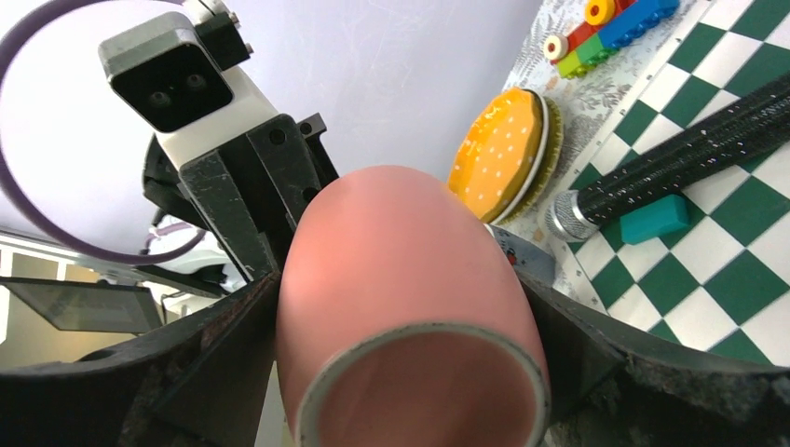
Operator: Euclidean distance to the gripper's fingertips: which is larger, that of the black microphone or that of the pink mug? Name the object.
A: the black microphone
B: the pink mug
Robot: A: the black microphone
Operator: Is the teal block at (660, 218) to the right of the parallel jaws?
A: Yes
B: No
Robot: A: Yes
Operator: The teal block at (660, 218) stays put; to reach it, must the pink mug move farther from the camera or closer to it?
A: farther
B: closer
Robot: A: farther
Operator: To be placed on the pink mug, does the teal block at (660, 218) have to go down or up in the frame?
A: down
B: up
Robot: A: down
